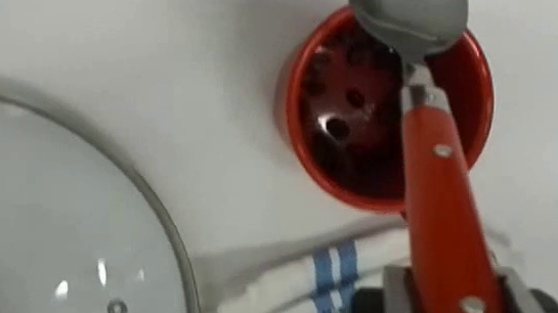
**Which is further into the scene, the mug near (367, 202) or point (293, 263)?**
Point (293, 263)

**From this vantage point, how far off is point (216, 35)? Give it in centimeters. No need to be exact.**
Roughly 39 centimeters

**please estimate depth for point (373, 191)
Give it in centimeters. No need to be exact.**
Roughly 35 centimeters

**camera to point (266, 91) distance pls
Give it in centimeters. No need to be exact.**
Roughly 40 centimeters

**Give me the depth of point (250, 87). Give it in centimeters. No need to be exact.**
Roughly 40 centimeters

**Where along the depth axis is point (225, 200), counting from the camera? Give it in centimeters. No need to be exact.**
Roughly 40 centimeters

